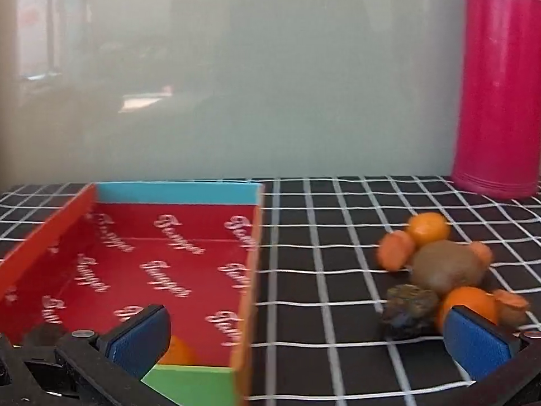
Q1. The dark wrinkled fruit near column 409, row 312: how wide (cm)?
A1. 3.5cm.

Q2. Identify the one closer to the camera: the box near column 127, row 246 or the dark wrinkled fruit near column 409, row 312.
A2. The dark wrinkled fruit.

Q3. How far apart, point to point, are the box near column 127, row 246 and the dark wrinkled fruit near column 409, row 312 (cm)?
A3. 26.5cm.

